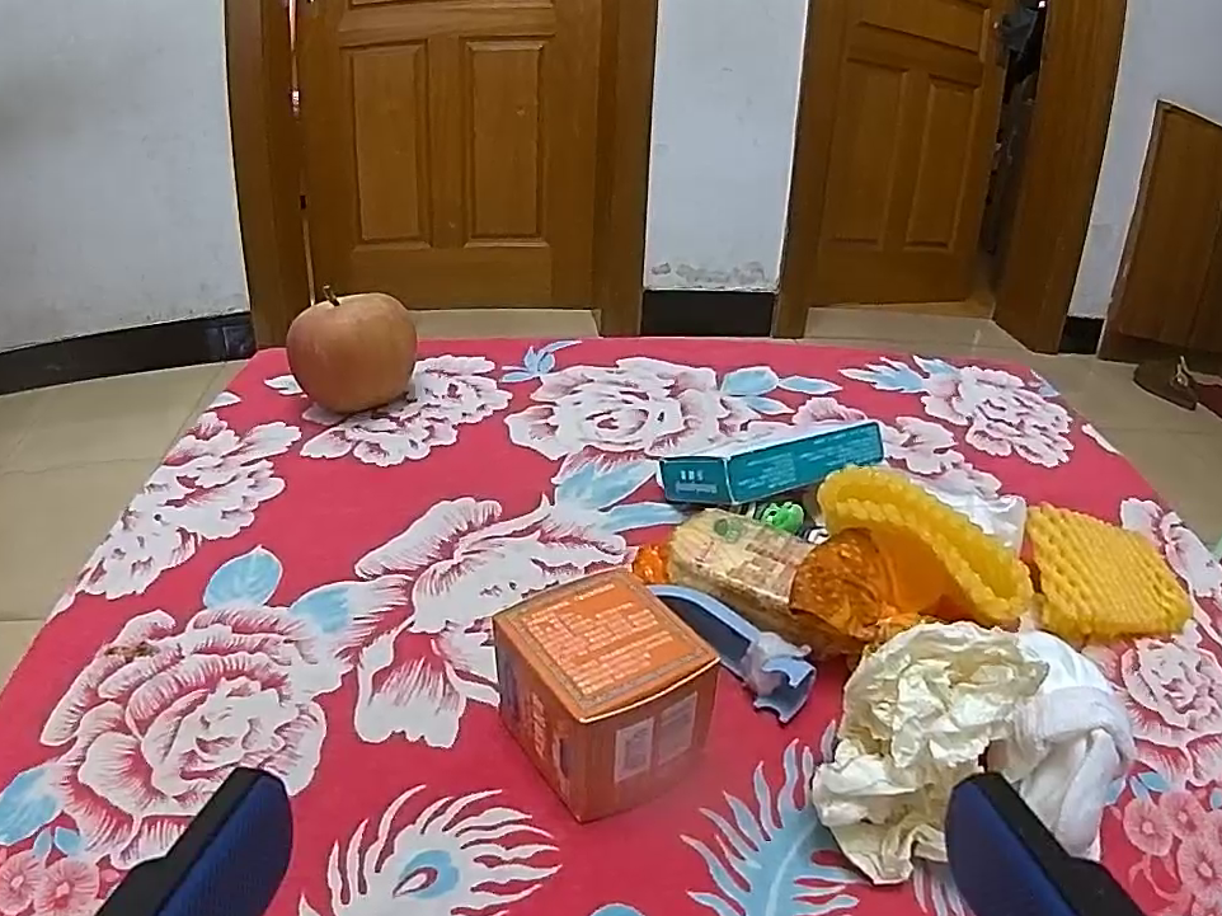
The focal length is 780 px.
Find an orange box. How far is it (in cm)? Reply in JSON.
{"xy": [609, 694], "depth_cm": 19.1}
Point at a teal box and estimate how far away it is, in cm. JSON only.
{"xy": [757, 470], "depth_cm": 30.5}
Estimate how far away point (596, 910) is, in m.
0.19
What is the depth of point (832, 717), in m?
0.24
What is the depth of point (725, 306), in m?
1.93
